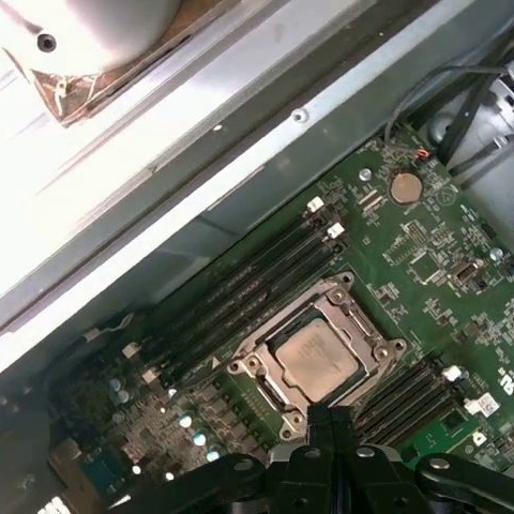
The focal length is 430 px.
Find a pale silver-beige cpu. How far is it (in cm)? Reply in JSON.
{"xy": [313, 359], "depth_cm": 27.0}
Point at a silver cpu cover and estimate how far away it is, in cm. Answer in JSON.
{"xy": [359, 322], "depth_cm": 27.2}
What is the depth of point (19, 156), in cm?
30.9
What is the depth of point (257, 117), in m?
0.131
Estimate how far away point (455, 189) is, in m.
0.280
